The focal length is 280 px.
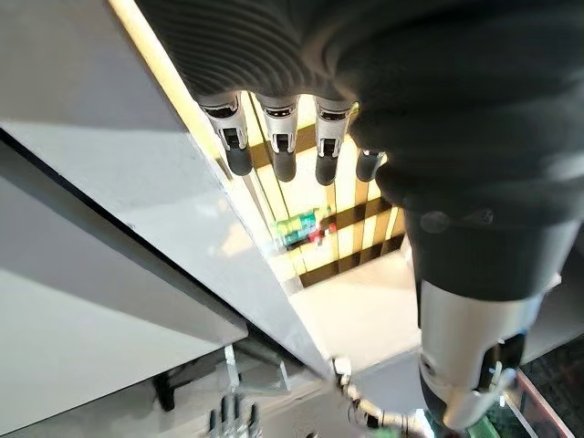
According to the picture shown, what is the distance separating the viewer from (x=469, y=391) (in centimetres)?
11.8

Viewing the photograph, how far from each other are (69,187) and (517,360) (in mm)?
151

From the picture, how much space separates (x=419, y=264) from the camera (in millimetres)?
70

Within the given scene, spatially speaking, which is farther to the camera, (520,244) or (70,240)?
(70,240)

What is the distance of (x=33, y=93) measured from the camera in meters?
0.054

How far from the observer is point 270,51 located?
0.191 feet

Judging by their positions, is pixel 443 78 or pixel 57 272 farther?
pixel 57 272

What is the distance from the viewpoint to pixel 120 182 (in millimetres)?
74

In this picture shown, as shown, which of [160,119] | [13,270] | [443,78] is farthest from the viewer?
[13,270]

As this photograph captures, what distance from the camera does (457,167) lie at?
4.8 cm

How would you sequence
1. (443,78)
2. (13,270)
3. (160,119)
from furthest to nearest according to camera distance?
(13,270) → (160,119) → (443,78)

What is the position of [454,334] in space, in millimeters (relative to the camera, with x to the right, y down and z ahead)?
(45, 28, 82)

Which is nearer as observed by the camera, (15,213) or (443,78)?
(443,78)

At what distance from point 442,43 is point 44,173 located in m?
0.089

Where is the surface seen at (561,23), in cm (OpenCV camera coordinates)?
(3.7, -3.0, 3.9)

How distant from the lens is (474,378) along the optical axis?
0.103 metres

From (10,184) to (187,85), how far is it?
0.162 ft

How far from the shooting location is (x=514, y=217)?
49mm

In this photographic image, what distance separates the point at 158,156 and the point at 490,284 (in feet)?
0.274

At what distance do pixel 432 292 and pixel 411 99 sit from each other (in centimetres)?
4.8

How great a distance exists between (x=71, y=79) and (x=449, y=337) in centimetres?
11.2

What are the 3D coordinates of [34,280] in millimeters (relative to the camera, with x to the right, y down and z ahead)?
(-90, 15, 96)

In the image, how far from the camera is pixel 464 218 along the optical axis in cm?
5.3
